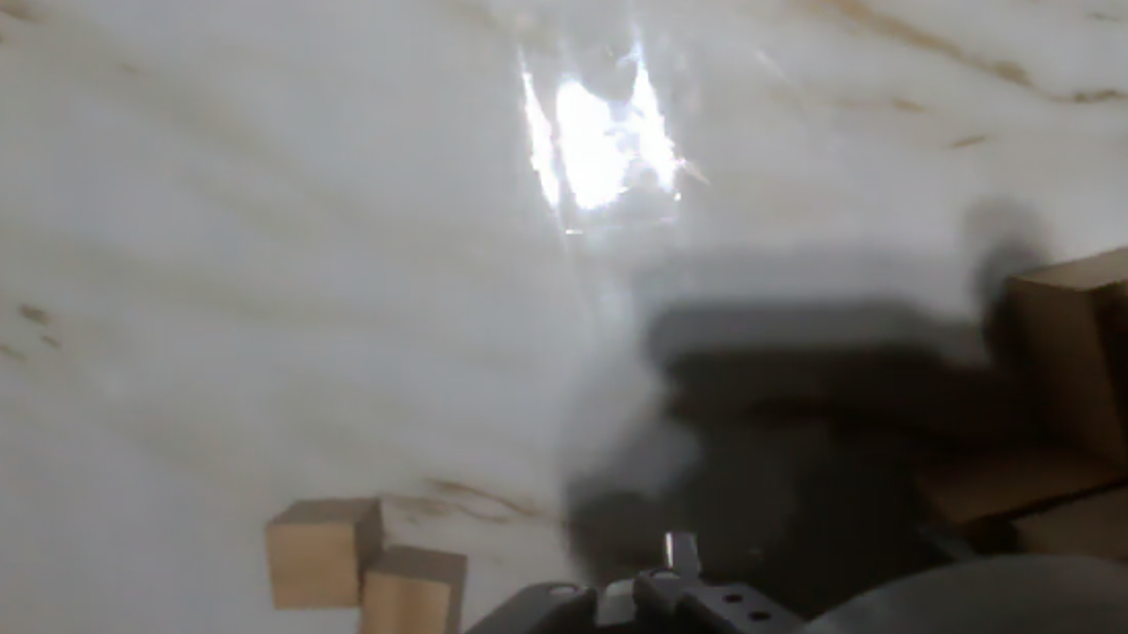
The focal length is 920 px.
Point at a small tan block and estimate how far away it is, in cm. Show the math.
Location: (325, 536)
Opposite edges: (322, 502), (327, 606)
Size in pixels = √((327 - 322)² + (606 - 502)²) = 104 px
Physical size ≈ 3.6 cm
Distance from the camera = focal length · physical size / size in pixels = 920 · 3.6 / 104 = 31.8 cm
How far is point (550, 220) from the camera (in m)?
0.330
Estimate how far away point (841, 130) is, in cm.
32.6
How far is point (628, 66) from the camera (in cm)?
32.4
